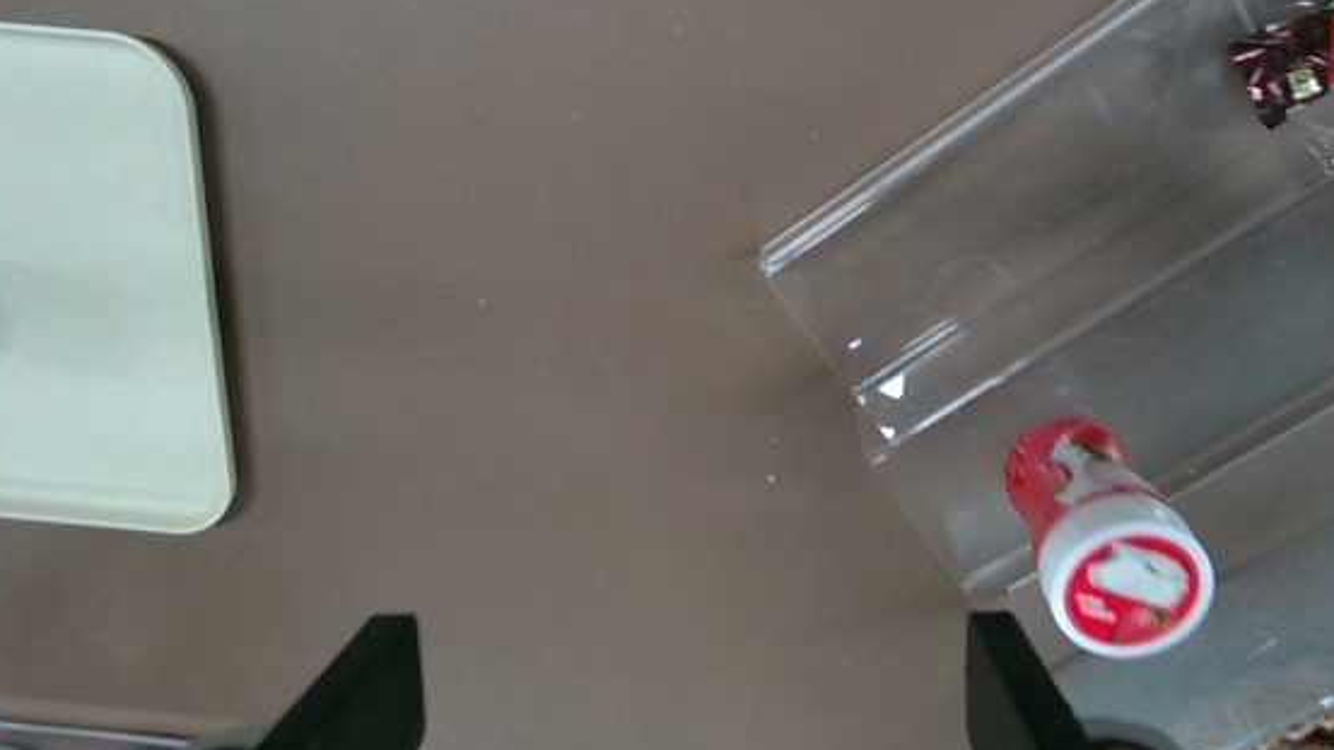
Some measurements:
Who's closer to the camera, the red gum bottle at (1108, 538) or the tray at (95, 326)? The red gum bottle is closest.
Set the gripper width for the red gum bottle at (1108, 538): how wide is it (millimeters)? Just about 53 millimeters.
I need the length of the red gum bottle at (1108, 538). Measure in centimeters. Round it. I'd put the red gum bottle at (1108, 538) at 9 centimeters.
